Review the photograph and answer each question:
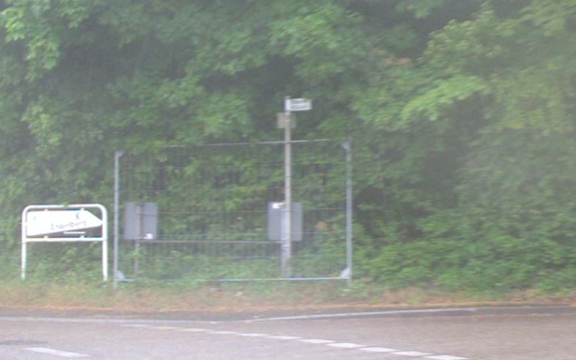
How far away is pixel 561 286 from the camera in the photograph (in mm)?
29214

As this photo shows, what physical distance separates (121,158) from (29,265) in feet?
7.07

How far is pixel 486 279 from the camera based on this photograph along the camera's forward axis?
96.8 feet

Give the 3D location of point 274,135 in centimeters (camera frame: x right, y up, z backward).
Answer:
(-19, 59, -3078)

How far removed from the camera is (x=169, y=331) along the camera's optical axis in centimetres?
2550

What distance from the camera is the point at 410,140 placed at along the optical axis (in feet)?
97.7

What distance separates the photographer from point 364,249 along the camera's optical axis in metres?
30.3

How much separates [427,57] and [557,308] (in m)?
4.14

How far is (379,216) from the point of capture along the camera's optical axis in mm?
31164

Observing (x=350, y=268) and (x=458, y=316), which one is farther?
(x=350, y=268)

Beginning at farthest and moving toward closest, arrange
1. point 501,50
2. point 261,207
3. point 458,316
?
point 261,207 > point 501,50 > point 458,316

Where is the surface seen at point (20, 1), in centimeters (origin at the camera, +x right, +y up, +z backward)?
(-378, 250, -3314)

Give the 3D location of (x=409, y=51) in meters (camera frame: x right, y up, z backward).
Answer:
(1.56, 1.64, -30.05)

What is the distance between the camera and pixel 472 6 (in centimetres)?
3186

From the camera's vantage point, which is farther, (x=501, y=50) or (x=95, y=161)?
(x=95, y=161)

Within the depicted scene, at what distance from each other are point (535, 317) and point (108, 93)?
24.8 ft

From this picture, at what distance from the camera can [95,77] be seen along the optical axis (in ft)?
104

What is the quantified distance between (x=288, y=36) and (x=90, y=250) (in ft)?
14.5

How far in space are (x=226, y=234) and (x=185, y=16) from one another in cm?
301

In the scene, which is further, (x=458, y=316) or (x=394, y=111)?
(x=394, y=111)

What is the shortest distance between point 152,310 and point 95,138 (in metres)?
3.33

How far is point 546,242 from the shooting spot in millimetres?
29354

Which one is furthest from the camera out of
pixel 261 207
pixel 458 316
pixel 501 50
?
pixel 261 207
